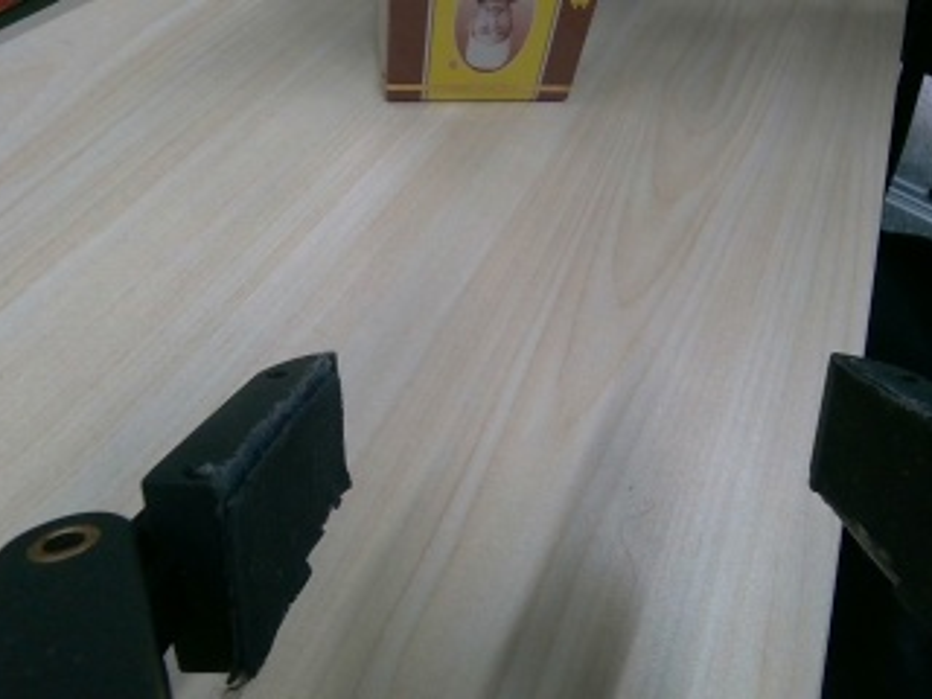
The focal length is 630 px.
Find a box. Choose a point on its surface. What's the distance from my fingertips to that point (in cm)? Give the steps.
Where the fingertips would meet: pixel (578, 391), depth ≈ 11.4 cm
Box: pixel (470, 50), depth ≈ 18.5 cm
Forward = object depth − fingertip depth = 18.5 − 11.4 = 7.1 cm
Right of the fingertips ≈ -2.5 cm
Down from the fingertips ≈ -9.5 cm
Total distance = √(forward² + right² + down²) = √(7.1² + (-2.5)² + (-9.5)²) = 12.1 cm
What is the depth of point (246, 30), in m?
0.195
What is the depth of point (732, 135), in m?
0.217
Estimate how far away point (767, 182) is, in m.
0.208
